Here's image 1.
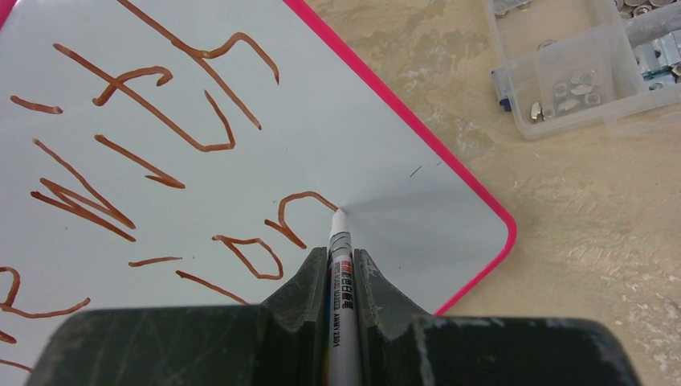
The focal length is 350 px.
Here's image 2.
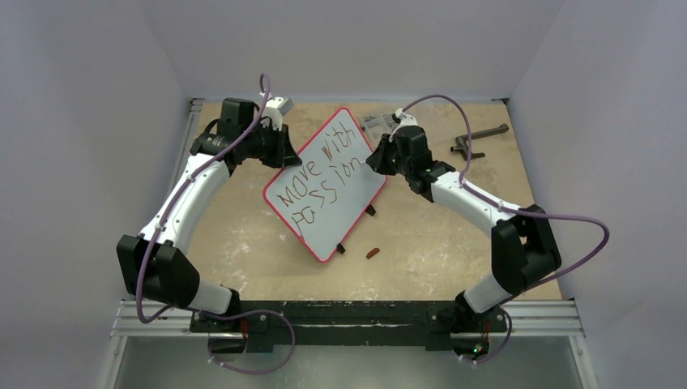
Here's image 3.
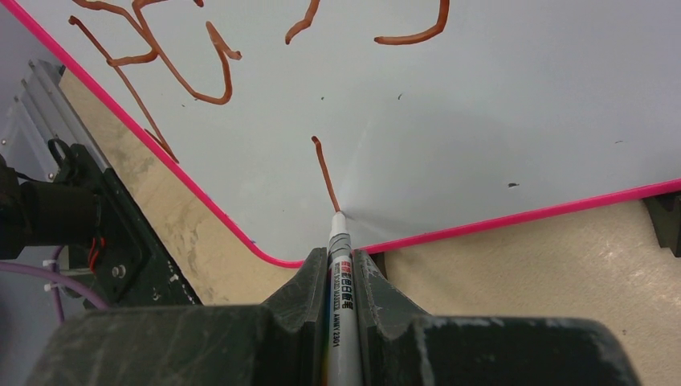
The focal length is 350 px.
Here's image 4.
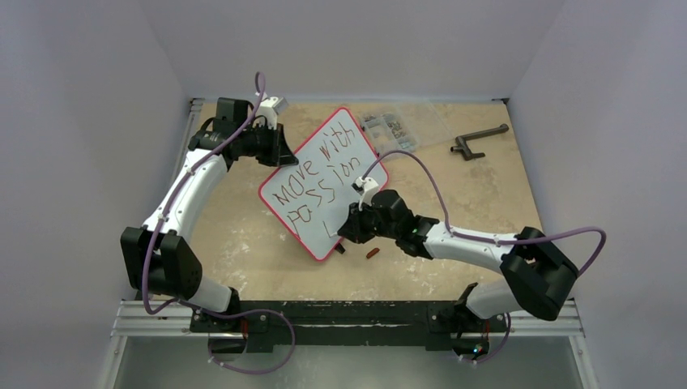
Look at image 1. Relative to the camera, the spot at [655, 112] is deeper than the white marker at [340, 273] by 10.6 centimetres.
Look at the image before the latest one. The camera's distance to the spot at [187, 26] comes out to 12.9 centimetres.
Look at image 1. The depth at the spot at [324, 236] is 18.7 centimetres.
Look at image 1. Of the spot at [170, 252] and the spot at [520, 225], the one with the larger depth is the spot at [520, 225].
